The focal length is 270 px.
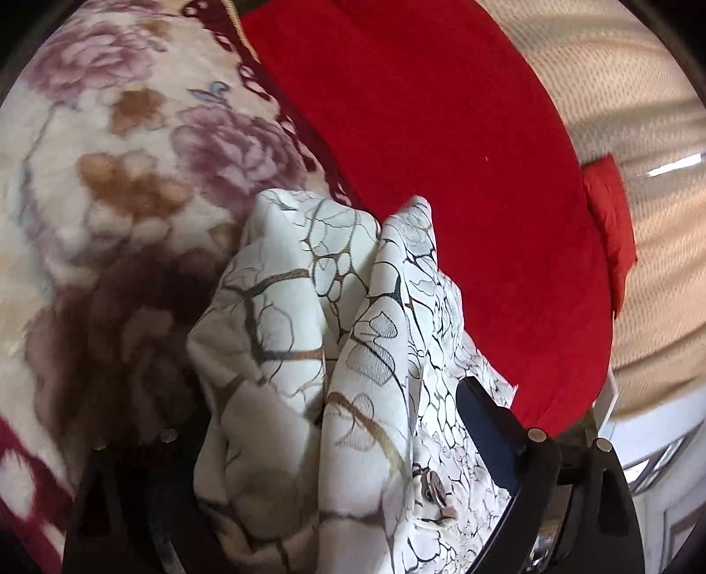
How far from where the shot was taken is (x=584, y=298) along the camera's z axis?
18.13 inches

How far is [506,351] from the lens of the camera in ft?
1.491

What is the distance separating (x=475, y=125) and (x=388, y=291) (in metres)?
0.406

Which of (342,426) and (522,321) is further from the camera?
(522,321)

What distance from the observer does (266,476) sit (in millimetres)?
62

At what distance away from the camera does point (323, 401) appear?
0.082 meters

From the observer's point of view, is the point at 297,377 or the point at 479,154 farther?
the point at 479,154

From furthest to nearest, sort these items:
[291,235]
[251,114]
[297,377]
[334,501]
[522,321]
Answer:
[522,321], [251,114], [291,235], [297,377], [334,501]

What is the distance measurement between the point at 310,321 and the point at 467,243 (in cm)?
36.8

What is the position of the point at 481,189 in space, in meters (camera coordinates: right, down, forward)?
(0.206, -0.181, 0.370)

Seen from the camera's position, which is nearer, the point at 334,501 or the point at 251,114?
the point at 334,501

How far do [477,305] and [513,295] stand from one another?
0.281ft

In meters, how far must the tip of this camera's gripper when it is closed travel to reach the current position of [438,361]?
0.095

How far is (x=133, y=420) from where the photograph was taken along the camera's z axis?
69 mm

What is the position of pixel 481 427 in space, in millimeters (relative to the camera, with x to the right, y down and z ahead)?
(49, 47, 86)

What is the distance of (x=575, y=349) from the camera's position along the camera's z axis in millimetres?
496

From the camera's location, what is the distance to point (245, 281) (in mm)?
94

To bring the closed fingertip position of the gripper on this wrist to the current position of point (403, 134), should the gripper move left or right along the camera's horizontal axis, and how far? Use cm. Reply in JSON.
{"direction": "right", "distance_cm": 7.3}

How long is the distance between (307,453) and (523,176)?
1.689ft

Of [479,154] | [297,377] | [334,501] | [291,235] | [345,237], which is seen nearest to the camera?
[334,501]

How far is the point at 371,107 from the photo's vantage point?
1.012 feet

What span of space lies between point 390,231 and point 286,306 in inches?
3.84

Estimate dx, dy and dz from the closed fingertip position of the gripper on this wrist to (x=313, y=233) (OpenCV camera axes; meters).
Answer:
(-0.020, -0.072, 0.011)

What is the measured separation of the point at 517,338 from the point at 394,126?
0.431 metres

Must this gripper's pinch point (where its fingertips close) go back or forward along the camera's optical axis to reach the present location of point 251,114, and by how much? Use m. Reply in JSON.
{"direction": "forward", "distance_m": 0.062}

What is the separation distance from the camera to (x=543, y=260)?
1.387 feet

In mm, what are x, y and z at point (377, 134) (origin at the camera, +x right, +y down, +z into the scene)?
(35, -231, 320)
